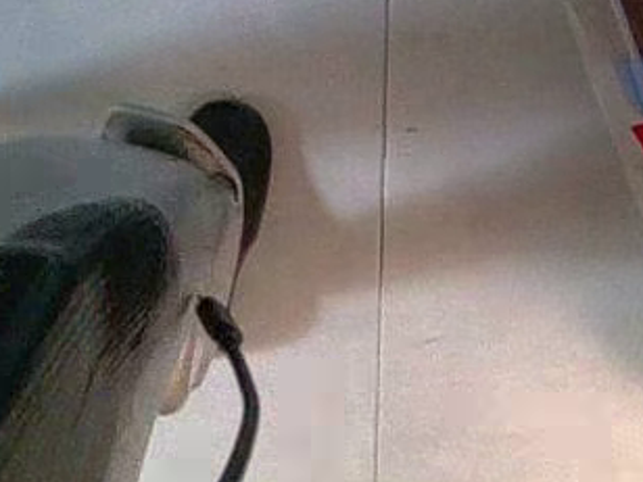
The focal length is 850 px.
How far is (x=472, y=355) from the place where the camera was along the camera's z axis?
690mm

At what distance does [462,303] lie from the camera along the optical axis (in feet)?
2.217

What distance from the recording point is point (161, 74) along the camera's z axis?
2.038 feet

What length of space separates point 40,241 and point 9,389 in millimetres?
20

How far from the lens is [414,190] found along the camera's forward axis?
648 mm

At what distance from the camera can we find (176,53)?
618 mm

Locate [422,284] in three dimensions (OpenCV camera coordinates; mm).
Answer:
(81, 34, 673)

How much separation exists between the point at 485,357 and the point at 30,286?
2.108 feet

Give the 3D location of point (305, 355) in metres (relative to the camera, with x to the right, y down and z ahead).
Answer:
(-0.012, 0.093, 0.700)

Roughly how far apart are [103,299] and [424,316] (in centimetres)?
61.1

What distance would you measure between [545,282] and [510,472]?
0.564 feet

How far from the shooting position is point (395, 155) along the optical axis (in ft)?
2.100

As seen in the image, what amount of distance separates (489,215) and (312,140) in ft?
0.489

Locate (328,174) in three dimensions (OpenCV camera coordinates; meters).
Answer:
(0.006, -0.052, 0.653)

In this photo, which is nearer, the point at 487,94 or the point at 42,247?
the point at 42,247

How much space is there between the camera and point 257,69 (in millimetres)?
621

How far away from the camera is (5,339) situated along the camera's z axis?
0.068 m

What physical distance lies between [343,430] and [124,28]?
0.369 m

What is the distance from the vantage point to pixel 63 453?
74 millimetres

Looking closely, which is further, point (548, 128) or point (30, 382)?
point (548, 128)
